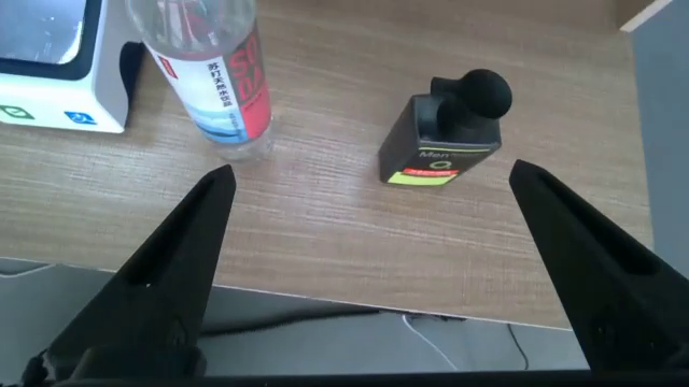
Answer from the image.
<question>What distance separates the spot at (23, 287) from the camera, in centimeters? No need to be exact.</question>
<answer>86 centimeters</answer>
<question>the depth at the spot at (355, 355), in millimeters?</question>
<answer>1011 millimeters</answer>
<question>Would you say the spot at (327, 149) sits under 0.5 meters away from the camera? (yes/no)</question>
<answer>yes</answer>
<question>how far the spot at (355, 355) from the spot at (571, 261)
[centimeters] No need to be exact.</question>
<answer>103 centimeters</answer>
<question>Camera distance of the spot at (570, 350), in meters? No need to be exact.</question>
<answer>1.08 meters</answer>
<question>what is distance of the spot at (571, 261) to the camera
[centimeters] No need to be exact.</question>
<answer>9 centimeters</answer>
